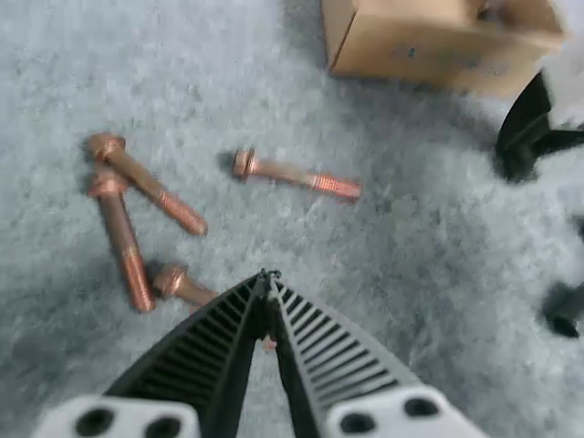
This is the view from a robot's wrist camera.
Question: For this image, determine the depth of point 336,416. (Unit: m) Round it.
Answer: About 0.07 m.

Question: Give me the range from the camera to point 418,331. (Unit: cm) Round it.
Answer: About 21 cm.

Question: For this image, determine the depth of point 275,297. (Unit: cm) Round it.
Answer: About 11 cm.

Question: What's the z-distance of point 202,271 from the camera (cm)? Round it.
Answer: About 20 cm.

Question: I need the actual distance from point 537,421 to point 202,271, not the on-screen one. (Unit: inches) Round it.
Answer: About 7 in.

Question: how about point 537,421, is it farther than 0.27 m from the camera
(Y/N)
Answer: N.

